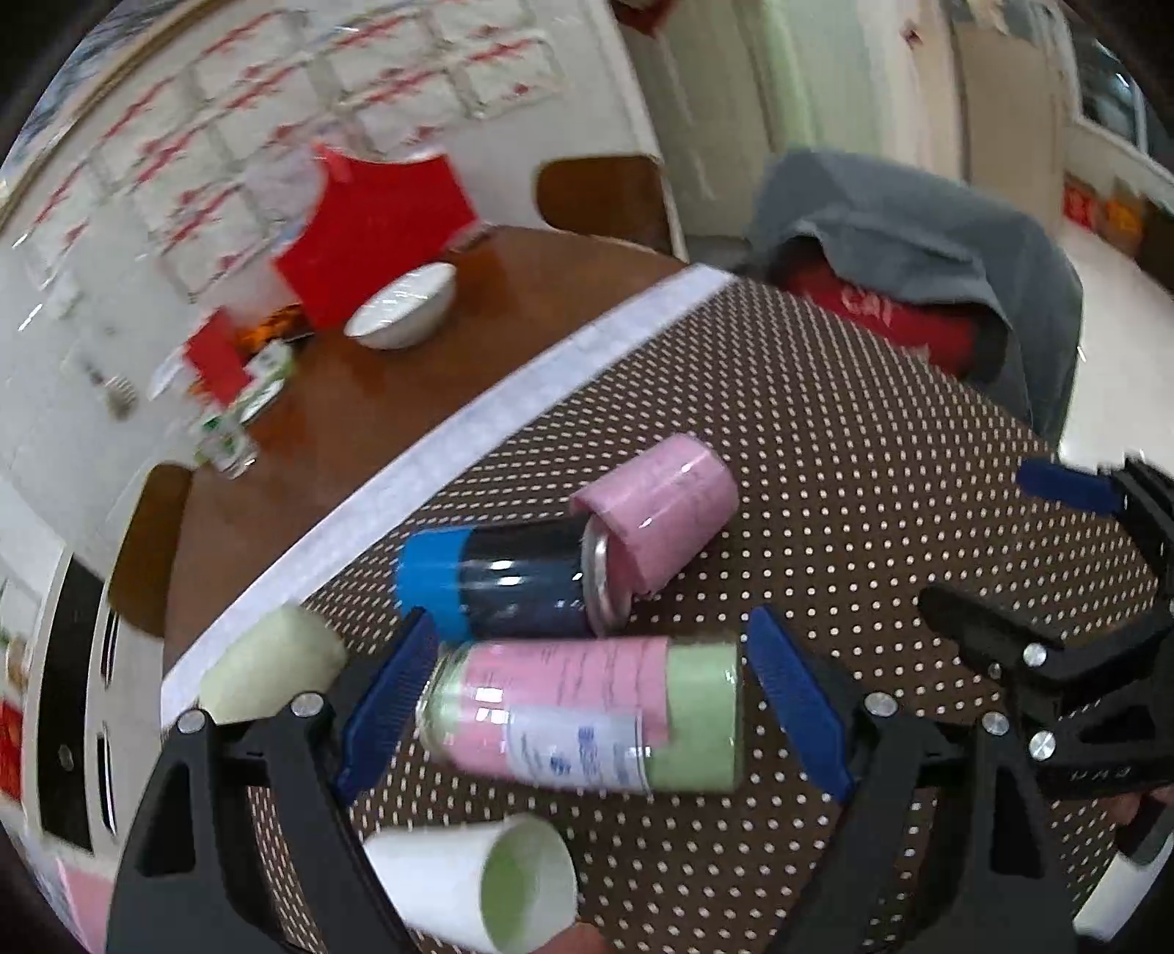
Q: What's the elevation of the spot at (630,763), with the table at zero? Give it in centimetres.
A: 5.7 centimetres.
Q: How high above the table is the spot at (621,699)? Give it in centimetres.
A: 6.6 centimetres.
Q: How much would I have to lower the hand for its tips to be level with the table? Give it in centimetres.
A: 10.9 centimetres.
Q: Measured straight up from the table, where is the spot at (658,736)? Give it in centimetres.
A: 6.1 centimetres.
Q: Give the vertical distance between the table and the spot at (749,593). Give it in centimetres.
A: 0.0 centimetres.
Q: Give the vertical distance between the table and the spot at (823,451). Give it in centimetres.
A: 0.0 centimetres.
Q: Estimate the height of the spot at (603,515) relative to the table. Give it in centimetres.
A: 6.1 centimetres.
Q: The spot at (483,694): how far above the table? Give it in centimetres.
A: 6.6 centimetres.
